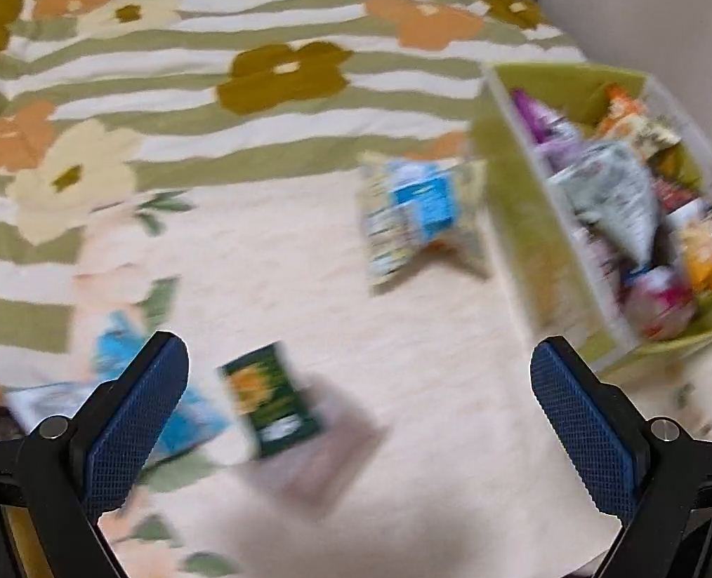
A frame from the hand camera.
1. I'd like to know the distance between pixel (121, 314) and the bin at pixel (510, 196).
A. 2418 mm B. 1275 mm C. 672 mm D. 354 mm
D. 354 mm
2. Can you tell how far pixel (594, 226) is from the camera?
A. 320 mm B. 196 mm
A. 320 mm
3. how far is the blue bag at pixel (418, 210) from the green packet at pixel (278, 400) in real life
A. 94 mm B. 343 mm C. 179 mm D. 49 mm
C. 179 mm
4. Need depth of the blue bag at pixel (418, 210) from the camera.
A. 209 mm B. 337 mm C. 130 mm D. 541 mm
B. 337 mm
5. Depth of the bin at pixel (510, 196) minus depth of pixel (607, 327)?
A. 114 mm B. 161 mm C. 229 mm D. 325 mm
A. 114 mm
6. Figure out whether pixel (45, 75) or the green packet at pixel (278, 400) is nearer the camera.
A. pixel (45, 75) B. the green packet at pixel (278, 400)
B. the green packet at pixel (278, 400)
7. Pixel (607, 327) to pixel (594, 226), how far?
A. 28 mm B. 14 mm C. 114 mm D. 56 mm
C. 114 mm
